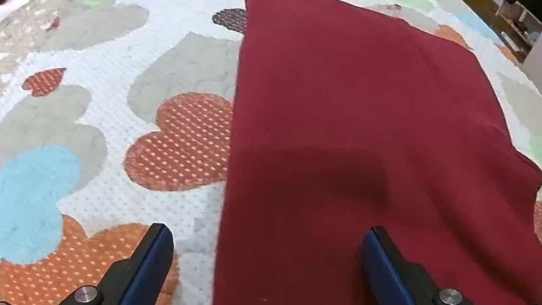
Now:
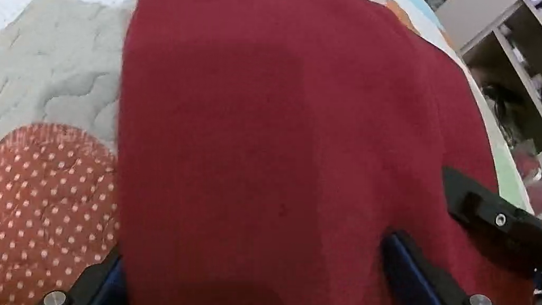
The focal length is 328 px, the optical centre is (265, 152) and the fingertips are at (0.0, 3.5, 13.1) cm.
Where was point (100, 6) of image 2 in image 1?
[227, 40]
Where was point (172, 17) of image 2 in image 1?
[268, 38]
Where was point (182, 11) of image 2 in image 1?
[273, 35]
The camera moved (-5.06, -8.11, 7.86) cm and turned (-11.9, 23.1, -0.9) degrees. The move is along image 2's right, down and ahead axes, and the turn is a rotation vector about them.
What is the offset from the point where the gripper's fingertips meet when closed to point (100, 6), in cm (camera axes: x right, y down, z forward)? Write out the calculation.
In image 1: (227, 40)
Lens distortion: too large to triangulate
Depth by eye ≈ 14.7 cm
Right of the camera ≈ -8.9 cm
Down from the camera ≈ -7.9 cm
From the fingertips = (right, down, depth) - fingertips = (-8.9, -7.9, 14.7) - (0.0, 3.5, 13.1) = (-8.9, -11.4, 1.6) cm
If I closed now, would that point be between the fingertips? no
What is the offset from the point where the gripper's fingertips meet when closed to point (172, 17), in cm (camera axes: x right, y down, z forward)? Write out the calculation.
In image 1: (268, 38)
Lens distortion: large, but it mostly cancels out here
Corrected for the turn = (268, 38) rotated by (11.9, -23.1, 0.9) degrees = (123, -62)
Disparity in y = -62 - 17 = -79 px
Pixels from centre = -62 - 152 = -214 px
Depth = (focal length · move down - pixels from centre · move ahead) / disparity = (328 · (-8.11) - (-214) · 7.86) / (-79) = (-2660.08 - (-1682.04)) / (-79) = -978.04 / (-79) = 12.4 cm
Right of the camera ≈ -3.9 cm
Down from the camera ≈ -5.6 cm
From the fingertips = (right, down, depth) - fingertips = (-3.9, -5.6, 12.4) - (0.0, 3.5, 13.1) = (-3.9, -9.1, -0.7) cm
If I closed now, would that point be between the fingertips? no
